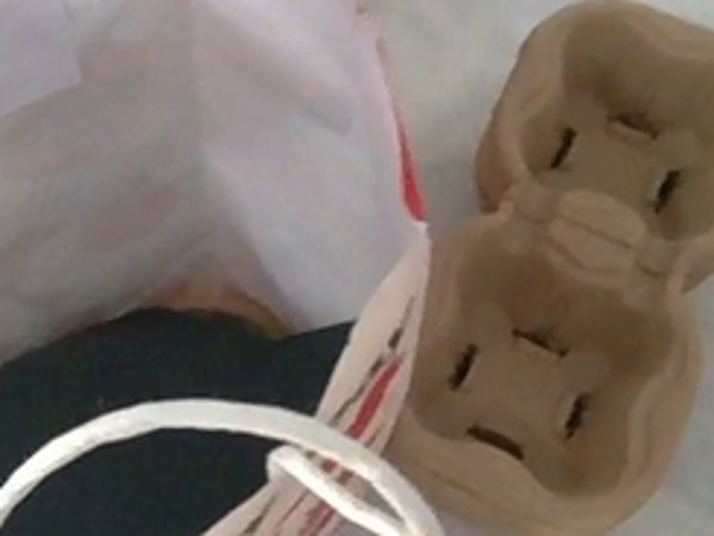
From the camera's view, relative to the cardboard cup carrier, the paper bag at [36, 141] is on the left.
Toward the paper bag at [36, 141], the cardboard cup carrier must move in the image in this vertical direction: up.
